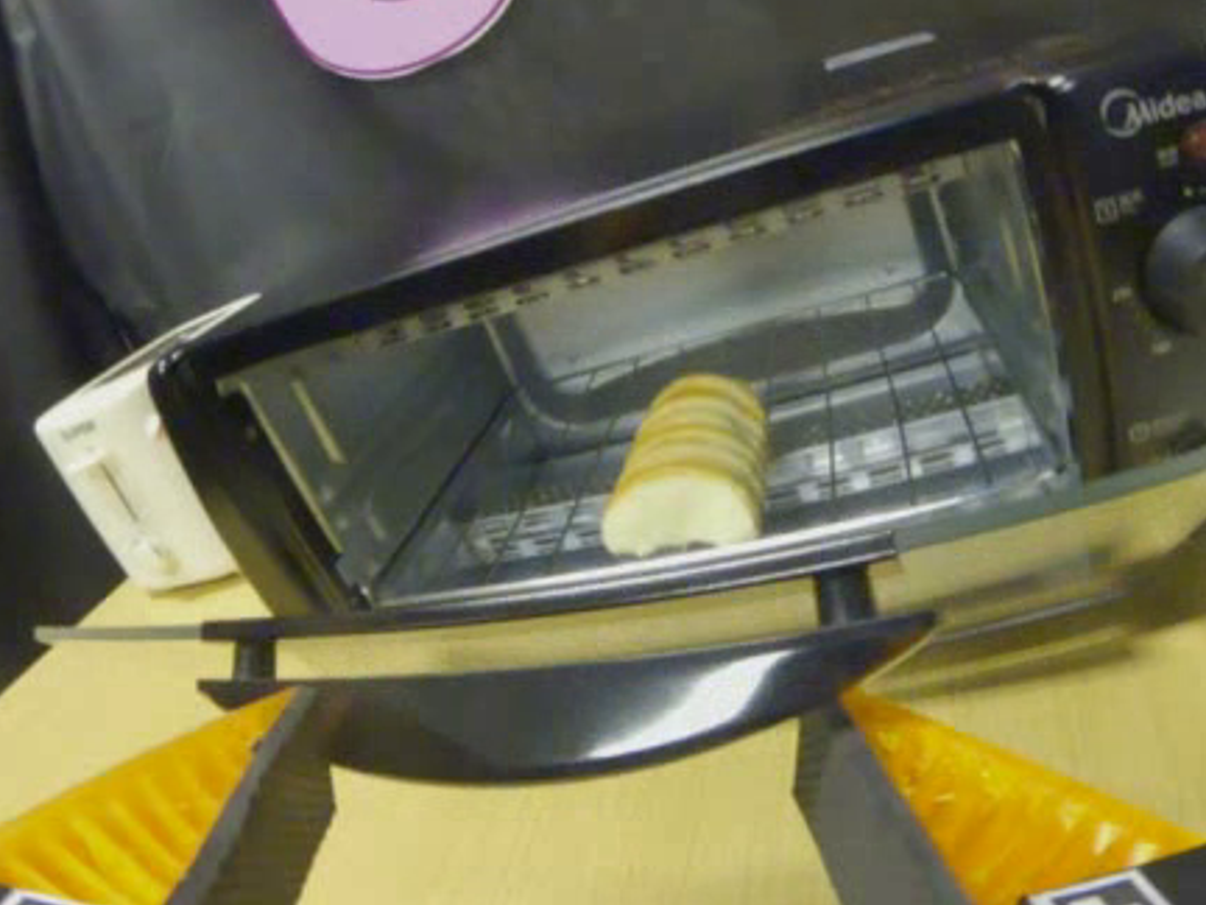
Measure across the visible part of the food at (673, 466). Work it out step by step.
Real size ≈ 4.6 cm
Endpoints: (623, 466), (766, 466)
Apparent size = 766 - 623 = 143 px
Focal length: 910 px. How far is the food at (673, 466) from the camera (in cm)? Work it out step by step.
Distance from the camera = focal length · real size / apparent size = 910 · 4.6 / 143 = 29.3 cm
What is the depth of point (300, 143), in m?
0.824
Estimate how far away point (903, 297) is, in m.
0.435
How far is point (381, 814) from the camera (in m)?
0.314
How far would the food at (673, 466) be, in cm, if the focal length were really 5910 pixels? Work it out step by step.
Distance from the camera = focal length · real size / apparent size = 5910 · 4.6 / 143 = 190.1 cm
